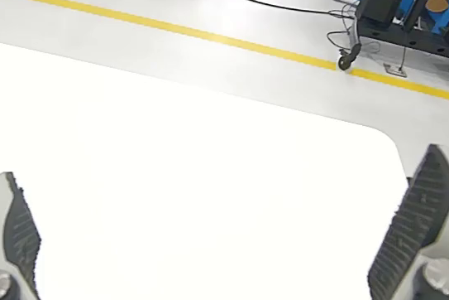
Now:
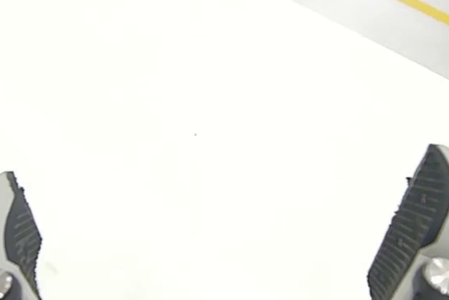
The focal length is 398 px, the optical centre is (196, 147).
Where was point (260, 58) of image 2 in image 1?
[63, 113]
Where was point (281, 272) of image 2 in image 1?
[91, 273]
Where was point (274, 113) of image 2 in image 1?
[78, 153]
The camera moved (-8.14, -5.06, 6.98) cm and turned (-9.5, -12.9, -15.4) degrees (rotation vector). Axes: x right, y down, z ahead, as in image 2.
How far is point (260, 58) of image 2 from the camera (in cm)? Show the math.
In image 1: (63, 113)
Lens distortion: small
Without the rotation = (63, 113) rotated by (9.5, 12.9, 15.4) degrees = (176, 26)
Disparity in x = 176 − 260 = -84 px
Pixels from centre = 176 − 196 = -20 px
Depth = (focal length × move right − pixels from centre × move ahead) / disparity = (398 × (-8.14) − (-20) × 6.98) / (-84) = (-3239.72 − (-139.6)) / (-84) = -3100.12 / (-84) = 36.9 cm
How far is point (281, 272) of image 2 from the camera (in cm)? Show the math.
In image 1: (91, 273)
Lens distortion: small
Without the rotation = (91, 273) rotated by (9.5, 12.9, 15.4) degrees = (165, 182)
Disparity in x = 165 − 281 = -116 px
Pixels from centre = 165 − 196 = -31 px
Depth = (focal length × move right − pixels from centre × move ahead) / disparity = (398 × (-8.14) − (-31) × 6.98) / (-116) = (-3239.72 − (-216.38)) / (-116) = -3023.34 / (-116) = 26.1 cm
